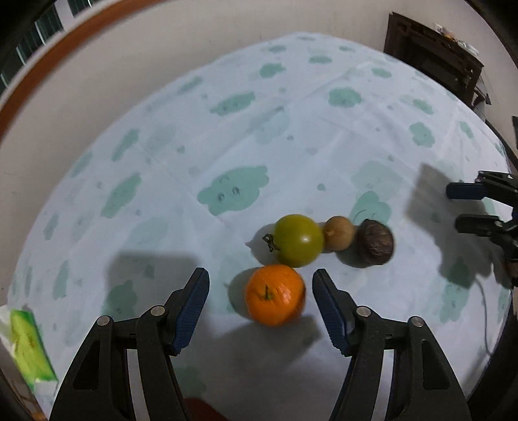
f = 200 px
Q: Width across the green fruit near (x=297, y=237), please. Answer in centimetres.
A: The span of the green fruit near (x=297, y=237) from edge to edge is 3.3 cm.
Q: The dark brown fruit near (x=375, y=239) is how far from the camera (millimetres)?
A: The camera is separated from the dark brown fruit near (x=375, y=239) by 118 mm.
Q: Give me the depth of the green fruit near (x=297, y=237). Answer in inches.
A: Looking through the camera, the green fruit near (x=297, y=237) is about 4.7 in away.
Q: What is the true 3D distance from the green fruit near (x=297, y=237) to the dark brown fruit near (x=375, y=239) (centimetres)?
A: The distance of the green fruit near (x=297, y=237) from the dark brown fruit near (x=375, y=239) is about 5.5 cm.
